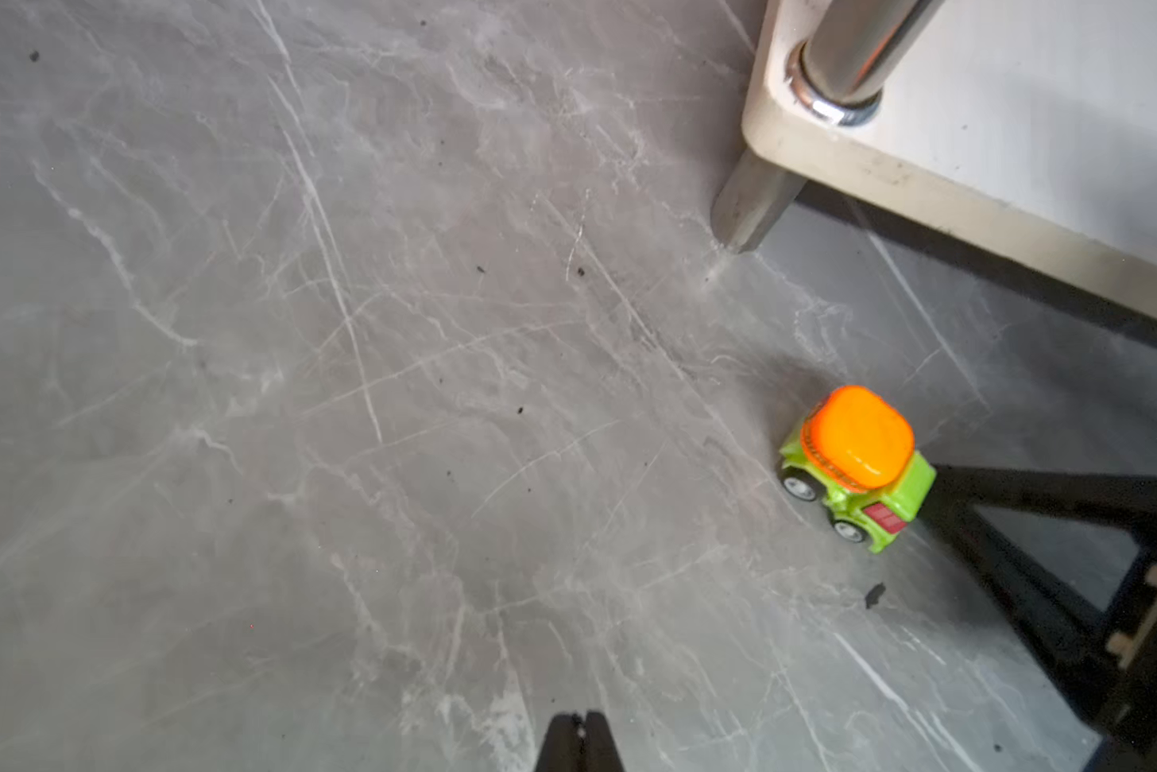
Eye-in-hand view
| width of the green-and-orange toy car | 46 millimetres |
